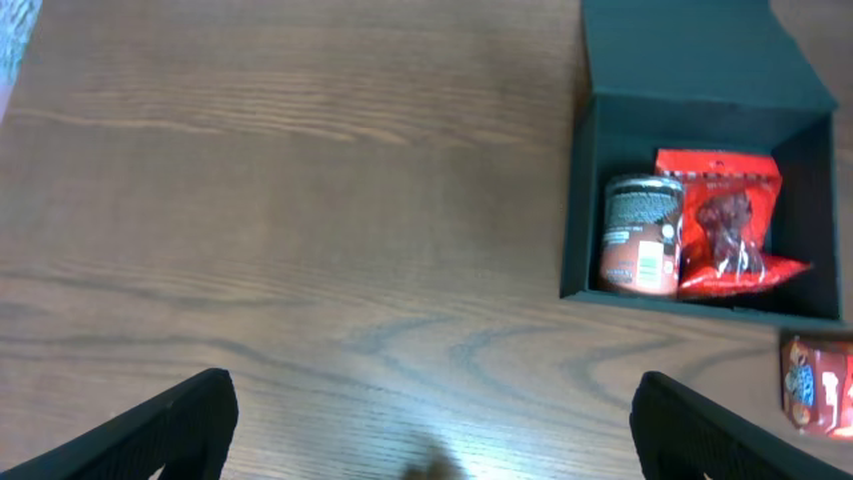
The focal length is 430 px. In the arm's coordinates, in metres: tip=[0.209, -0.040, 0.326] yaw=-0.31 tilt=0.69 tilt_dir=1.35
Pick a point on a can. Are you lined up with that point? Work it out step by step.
Can: pixel (641, 242)
Spot straight below the gripper: (452, 352)
Error right in the picture ≈ 0.160 m
Error up in the picture ≈ 0.092 m
Picture right, in the arm's axes = (cos(yaw), sin(yaw)) = (cos(-0.31), sin(-0.31)) = (0.952, -0.305)
Picture up, in the arm's axes = (-sin(yaw), cos(yaw)) = (0.305, 0.952)
Move = error right · picture right + error up · picture up = 0.160 · (0.952, -0.305) + 0.092 · (0.305, 0.952) = (0.180, 0.039) m
New position = tip + move = (0.209, -0.040) + (0.180, 0.039) = (0.389, -0.001) m
Distance to move = √(0.180² + 0.039²) = 0.184 m
Lined up (within 0.02 m)? 0.184 ≥ 0.02, so no
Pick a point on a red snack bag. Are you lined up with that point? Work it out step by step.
Red snack bag: pixel (733, 180)
Spot straight below the gripper: (452, 352)
Error right in the picture ≈ 0.263 m
Error up in the picture ≈ 0.157 m
Picture right, in the arm's axes = (cos(yaw), sin(yaw)) = (cos(-0.31), sin(-0.31)) = (0.952, -0.305)
Picture up, in the arm's axes = (-sin(yaw), cos(yaw)) = (0.305, 0.952)
Move = error right · picture right + error up · picture up = 0.263 · (0.952, -0.305) + 0.157 · (0.305, 0.952) = (0.298, 0.069) m
New position = tip + move = (0.209, -0.040) + (0.298, 0.069) = (0.507, 0.029) m
Distance to move = √(0.298² + 0.069²) = 0.306 m
Lined up (within 0.02 m)? 0.306 ≥ 0.02, so no
